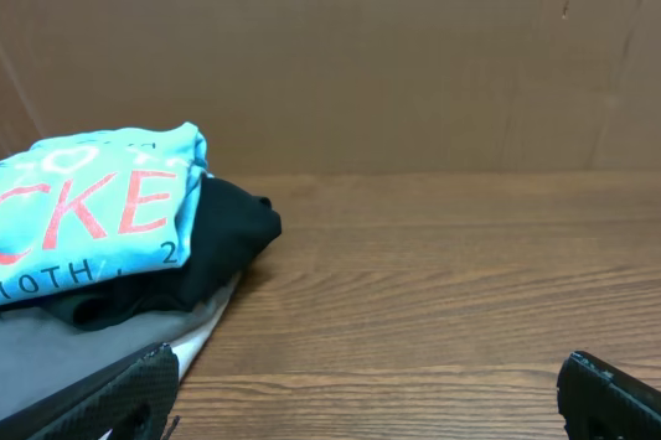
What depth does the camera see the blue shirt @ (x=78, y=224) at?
26.0 centimetres
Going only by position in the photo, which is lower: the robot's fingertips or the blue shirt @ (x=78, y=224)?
The robot's fingertips
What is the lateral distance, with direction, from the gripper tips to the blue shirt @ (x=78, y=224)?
Left 19.1 centimetres
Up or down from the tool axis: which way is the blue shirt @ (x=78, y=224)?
Down
